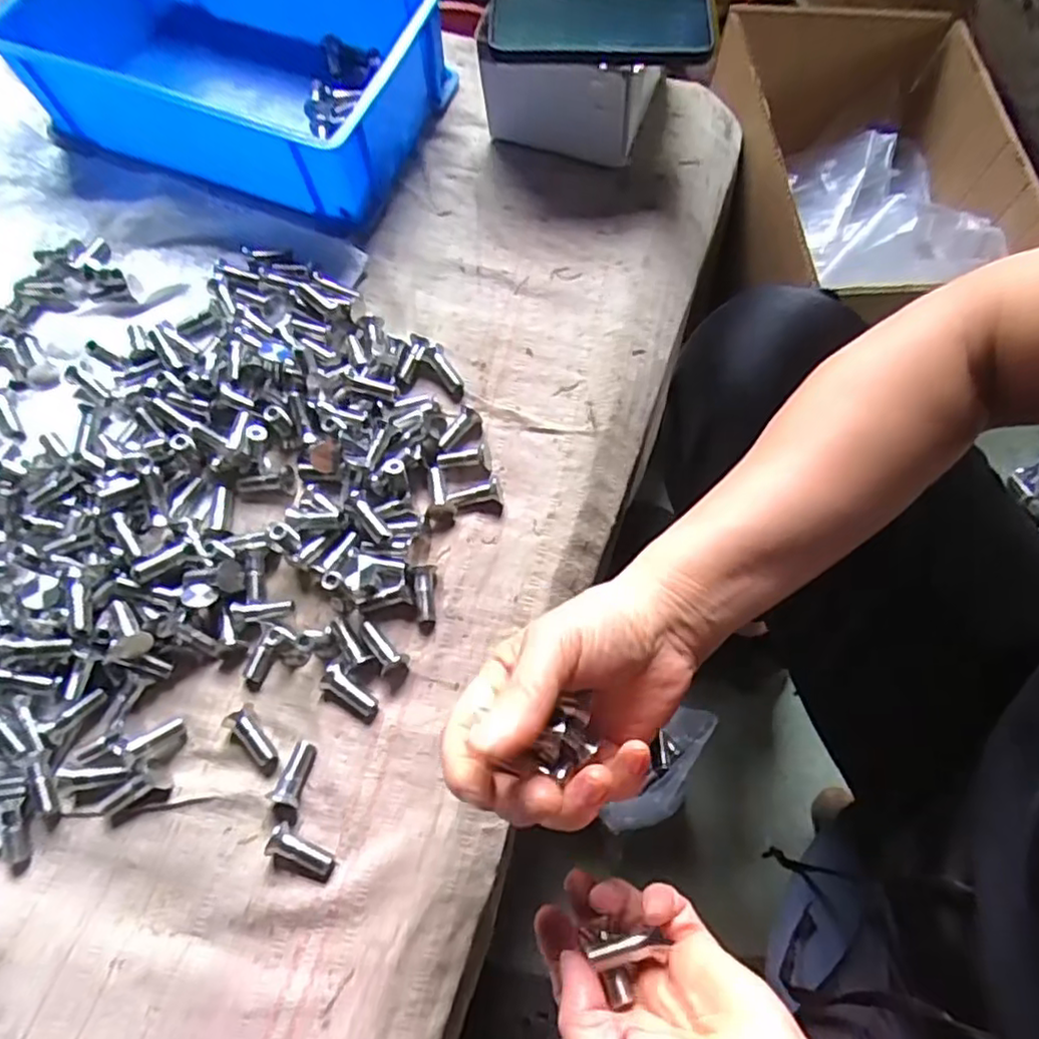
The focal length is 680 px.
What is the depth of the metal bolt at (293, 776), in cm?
38.7
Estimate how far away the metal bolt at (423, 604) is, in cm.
42.4
